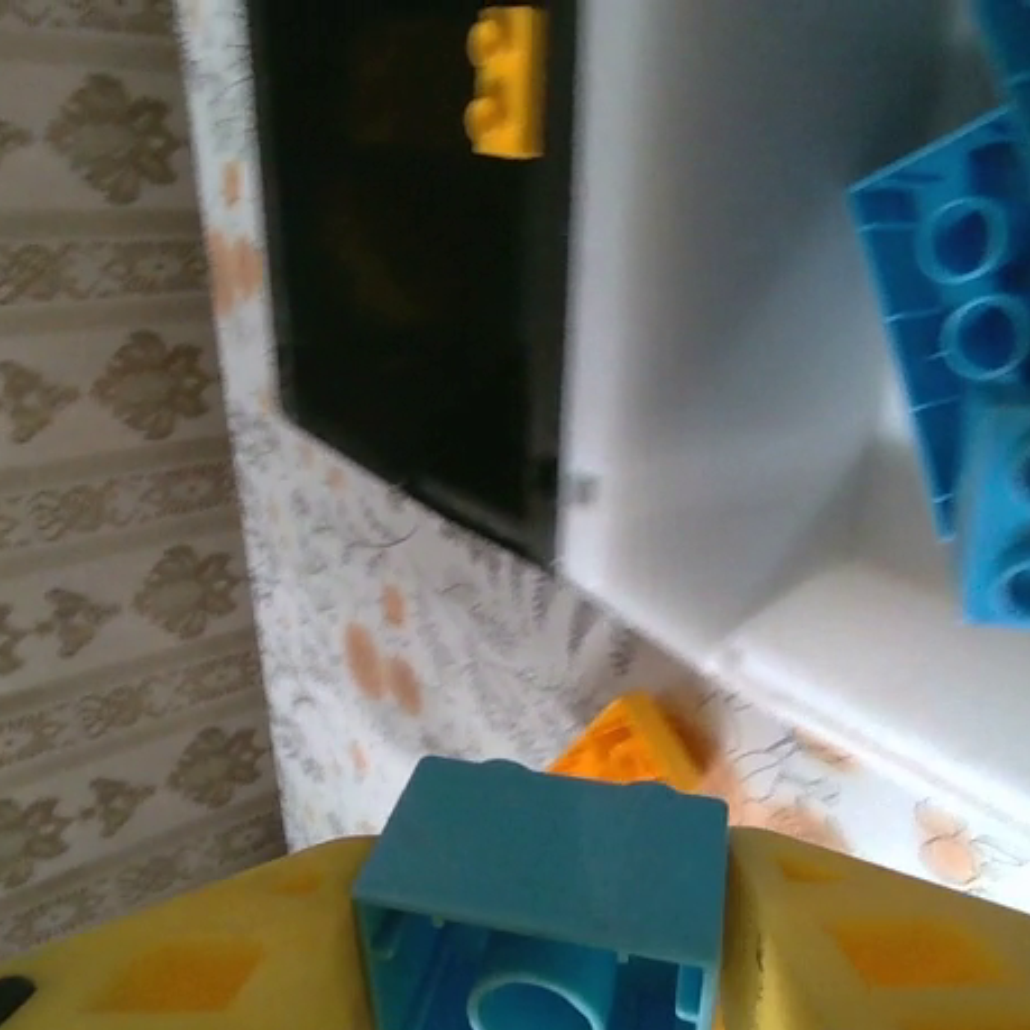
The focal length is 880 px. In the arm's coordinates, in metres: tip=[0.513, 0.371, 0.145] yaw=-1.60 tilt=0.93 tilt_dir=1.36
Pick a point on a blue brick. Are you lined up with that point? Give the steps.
Blue brick: at (544, 896)
Where the gripper would land if lowered vertically: (549, 871)
Gap right in the image ≈ 0.011 m
Gap up in the image ≈ 0.008 m (measured in the arm's xy plane; from this camera angle, the point appears below the landing spot)
Image right, in the arm's axes = (cos(yaw), sin(yaw)) = (cos(-1.60), sin(-1.60)) = (-0.029, -1.000)
Image up, in the arm's axes = (-sin(yaw), cos(yaw)) = (1.000, -0.029)
Move = gap right × image right + gap up × image up = 0.011 × (-0.029, -1.000) + 0.008 × (1.000, -0.029) = (0.008, -0.011) m
Target = tip + move = (0.513, 0.371) + (0.008, -0.011) = (0.521, 0.360) m
Length of the move = √(0.008² + (-0.011)²) = 0.014 m
Lined up (within 0.02 m)? 0.014 < 0.02, so yes
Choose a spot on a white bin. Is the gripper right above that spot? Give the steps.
White bin: at (712, 337)
Where the gripper would land if lowered vertically: (549, 871)
Gap right in the image ≈ -0.035 m (measured in the arm's xy plane; from this camera angle, the point appears right of the landing spot)
Gap up in the image ≈ 0.051 m
Image right, in the arm's axes = (cos(yaw), sin(yaw)) = (cos(-1.60), sin(-1.60)) = (-0.029, -1.000)
Image up, in the arm's axes = (-sin(yaw), cos(yaw)) = (1.000, -0.029)
Move = gap right × image right + gap up × image up = -0.035 × (-0.029, -1.000) + 0.051 × (1.000, -0.029) = (0.052, 0.034) m
Target = tip + move = (0.513, 0.371) + (0.052, 0.034) = (0.565, 0.405) m
Length of the move = √(0.052² + 0.034²) = 0.062 m
Lined up (within 0.02 m)? 0.062 ≥ 0.02, so no
